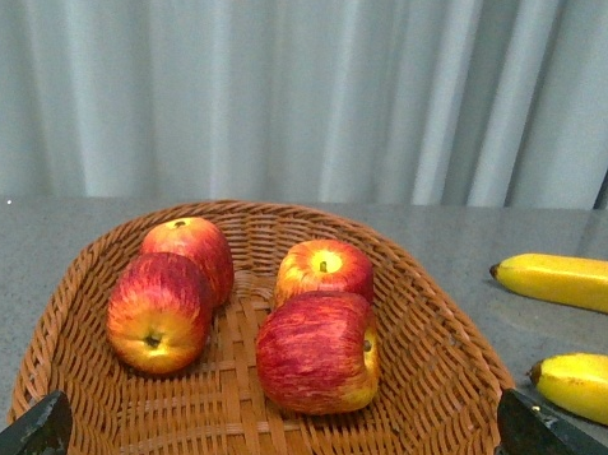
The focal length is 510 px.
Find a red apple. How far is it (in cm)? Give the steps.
Position in the image: (316, 342)
Edge pixels: (318, 292), (318, 414)
Apparent size = 414 - 292 = 122 px
Real size ≈ 6.5 cm
Depth = focal length × real size / apparent size = 510 × 6.5 / 122 = 27.2 cm
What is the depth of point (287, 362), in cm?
26.1
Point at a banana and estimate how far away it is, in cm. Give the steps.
Position in the image: (585, 283)
Edge pixels: (562, 303), (572, 257)
Apparent size = √((572 - 562)² + (303 - 257)²) = 47 px
Real size ≈ 4.0 cm
Depth = focal length × real size / apparent size = 510 × 4.0 / 47 = 43.4 cm
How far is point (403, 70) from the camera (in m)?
0.594
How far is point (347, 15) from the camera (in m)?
0.553
